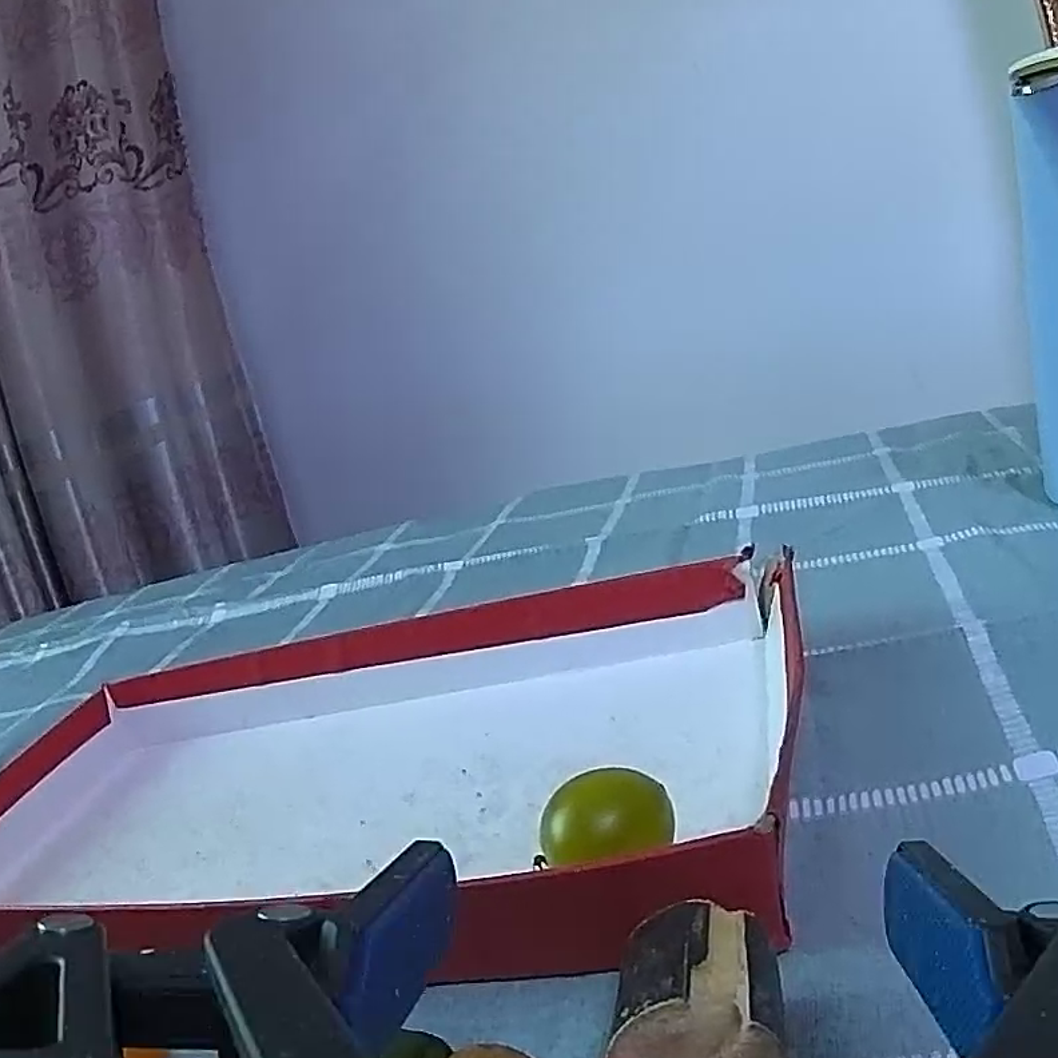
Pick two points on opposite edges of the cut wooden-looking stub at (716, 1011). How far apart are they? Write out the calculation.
Physical size: about 3.1 cm
Edge pixels: (613, 1011), (782, 1011)
Size in pixels = 782 - 613 = 169 px
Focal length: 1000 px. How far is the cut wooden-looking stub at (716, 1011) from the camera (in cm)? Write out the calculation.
Depth = focal length * physical size / size in pixels = 1000 * 3.1 / 169 = 18.3 cm
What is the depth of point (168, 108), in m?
1.271
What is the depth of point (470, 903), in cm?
21.9
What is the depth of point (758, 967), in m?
0.186
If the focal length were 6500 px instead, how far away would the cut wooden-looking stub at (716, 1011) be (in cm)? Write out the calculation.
Depth = focal length * physical size / size in pixels = 6500 * 3.1 / 169 = 119.2 cm
